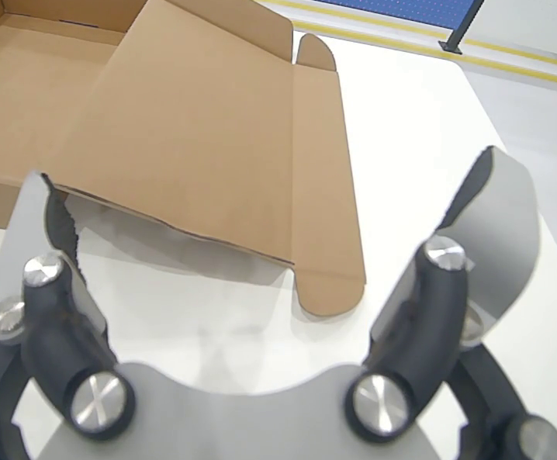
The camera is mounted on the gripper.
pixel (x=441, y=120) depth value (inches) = 19.3
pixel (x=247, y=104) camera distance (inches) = 15.1
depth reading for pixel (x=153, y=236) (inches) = 12.2
